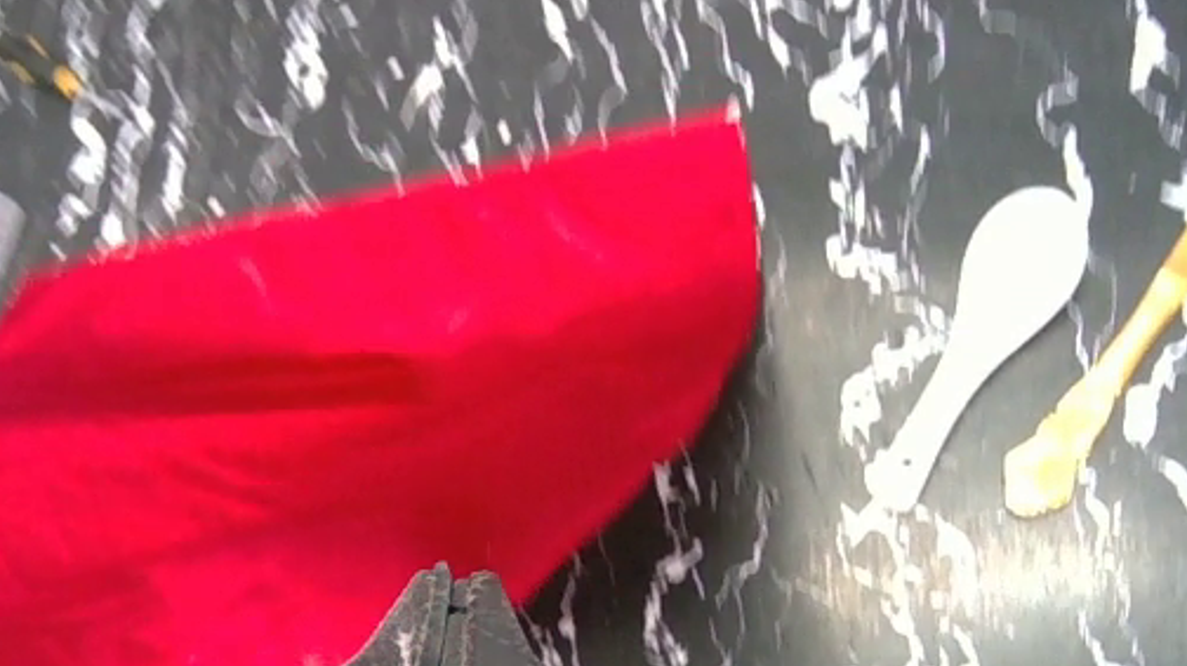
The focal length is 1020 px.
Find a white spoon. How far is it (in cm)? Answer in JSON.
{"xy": [1032, 236], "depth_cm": 42.9}
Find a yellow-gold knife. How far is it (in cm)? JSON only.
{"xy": [1039, 467], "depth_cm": 40.9}
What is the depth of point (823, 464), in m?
0.444
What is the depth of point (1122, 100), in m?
0.432
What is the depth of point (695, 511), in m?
0.460
